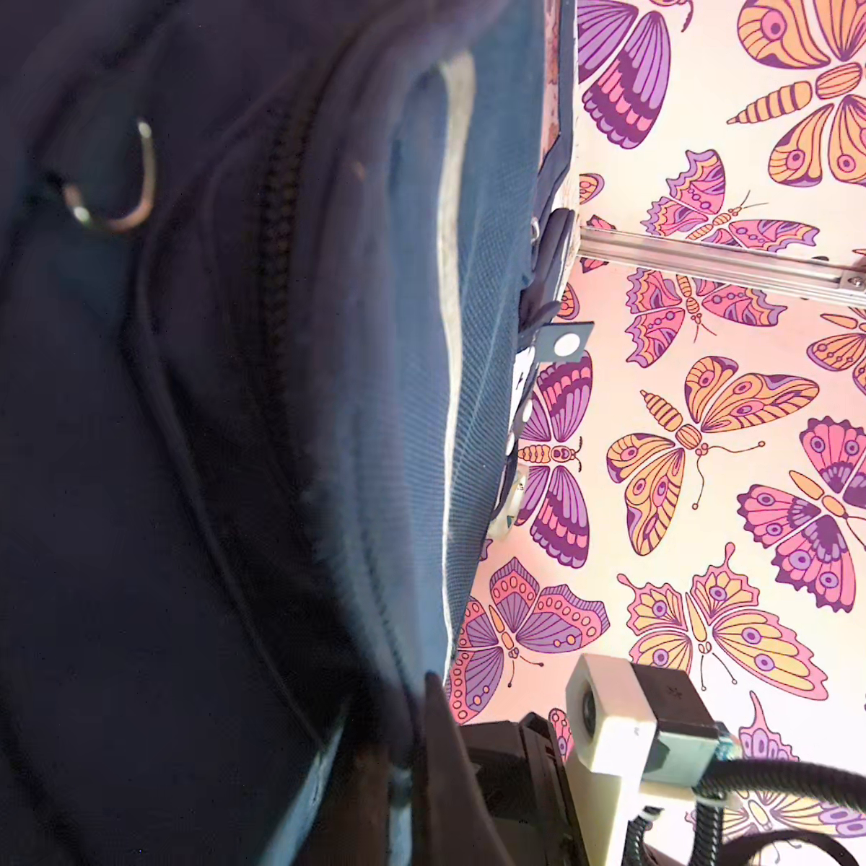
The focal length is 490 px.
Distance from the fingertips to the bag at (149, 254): 0.084m.
